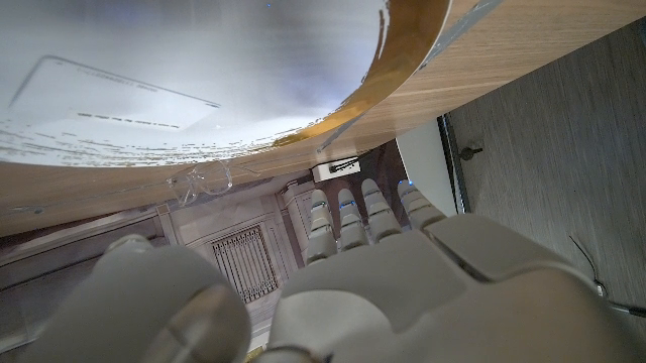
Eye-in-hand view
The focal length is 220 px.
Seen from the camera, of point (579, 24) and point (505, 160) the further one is point (505, 160).
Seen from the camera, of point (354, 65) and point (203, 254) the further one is point (203, 254).
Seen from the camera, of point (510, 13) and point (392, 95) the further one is point (392, 95).
